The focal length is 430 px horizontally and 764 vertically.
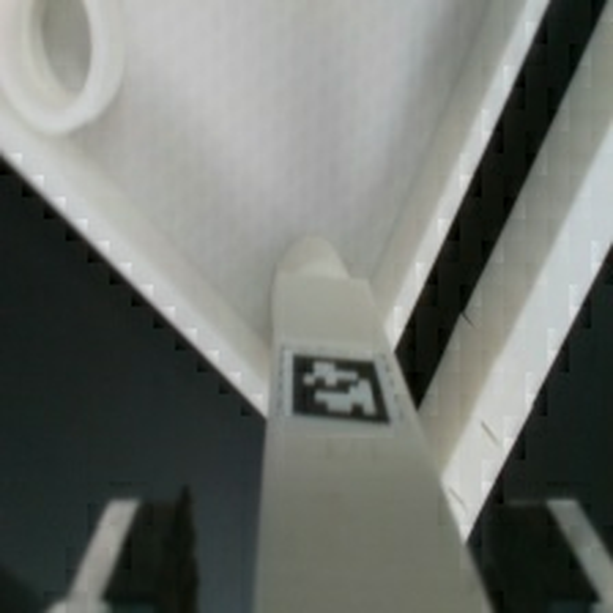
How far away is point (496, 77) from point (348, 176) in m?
0.057

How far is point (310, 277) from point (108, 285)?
3.34 inches

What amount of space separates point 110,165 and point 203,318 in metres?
0.051

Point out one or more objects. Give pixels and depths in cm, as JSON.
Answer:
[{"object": "round socket", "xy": [61, 61], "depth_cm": 15.5}]

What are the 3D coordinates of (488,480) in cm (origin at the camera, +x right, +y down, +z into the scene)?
(7.3, 4.1, 17.8)

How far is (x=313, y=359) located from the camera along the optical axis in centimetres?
10.4

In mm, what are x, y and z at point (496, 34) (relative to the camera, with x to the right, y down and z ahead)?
(68, -55, 159)

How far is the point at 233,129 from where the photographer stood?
0.543 ft

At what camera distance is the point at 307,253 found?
6.61 inches

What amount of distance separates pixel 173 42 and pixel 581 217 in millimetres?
156

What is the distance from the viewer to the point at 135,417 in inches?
7.20

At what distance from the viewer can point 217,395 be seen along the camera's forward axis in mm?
186

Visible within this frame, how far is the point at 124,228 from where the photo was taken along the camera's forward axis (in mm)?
146

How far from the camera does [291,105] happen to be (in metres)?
0.167

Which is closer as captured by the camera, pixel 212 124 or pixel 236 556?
pixel 212 124

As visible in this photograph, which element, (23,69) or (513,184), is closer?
(23,69)

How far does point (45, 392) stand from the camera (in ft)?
0.578
